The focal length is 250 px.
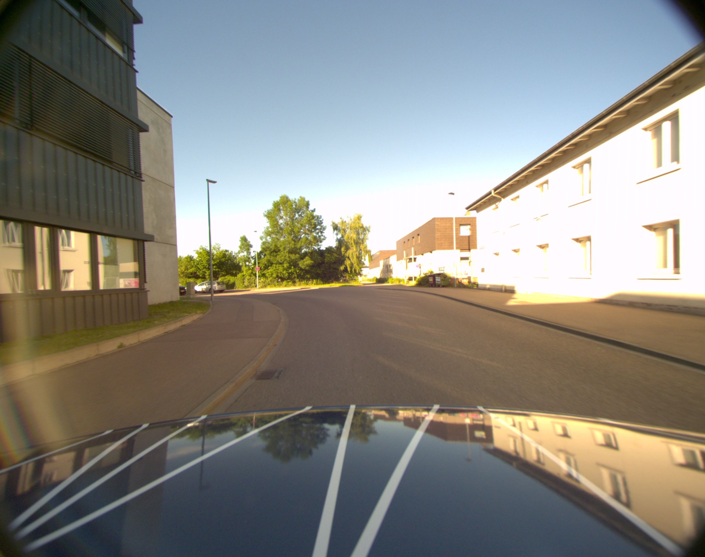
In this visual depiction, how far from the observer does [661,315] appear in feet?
23.7

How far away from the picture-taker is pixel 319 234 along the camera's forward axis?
39415 mm

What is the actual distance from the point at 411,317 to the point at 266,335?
5.49 meters

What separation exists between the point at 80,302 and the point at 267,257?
32085 millimetres

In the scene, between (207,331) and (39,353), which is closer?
(39,353)

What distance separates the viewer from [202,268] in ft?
118

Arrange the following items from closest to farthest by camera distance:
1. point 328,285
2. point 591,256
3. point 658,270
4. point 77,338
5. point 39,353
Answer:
point 39,353, point 77,338, point 658,270, point 591,256, point 328,285

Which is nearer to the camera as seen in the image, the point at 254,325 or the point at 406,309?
the point at 254,325

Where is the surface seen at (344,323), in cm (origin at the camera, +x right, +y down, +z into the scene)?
(-33, 154, 903)

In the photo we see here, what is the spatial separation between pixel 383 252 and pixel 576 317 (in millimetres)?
57501

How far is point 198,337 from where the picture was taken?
23.1ft

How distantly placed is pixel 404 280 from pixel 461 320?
32.6 meters

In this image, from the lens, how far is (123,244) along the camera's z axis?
7.51 m

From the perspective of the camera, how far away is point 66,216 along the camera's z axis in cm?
596

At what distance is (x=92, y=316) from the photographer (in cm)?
643

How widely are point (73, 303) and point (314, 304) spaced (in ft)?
33.7

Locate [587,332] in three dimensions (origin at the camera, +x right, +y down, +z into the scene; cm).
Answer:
(571, 125, 606)

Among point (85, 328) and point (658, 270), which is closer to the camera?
point (85, 328)

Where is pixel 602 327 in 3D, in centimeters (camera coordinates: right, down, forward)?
(655, 120, 651)

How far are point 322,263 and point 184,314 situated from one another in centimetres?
3305

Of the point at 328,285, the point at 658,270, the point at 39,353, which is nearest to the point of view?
the point at 39,353

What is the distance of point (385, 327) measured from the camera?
8327 mm

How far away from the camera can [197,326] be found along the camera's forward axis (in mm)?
8676
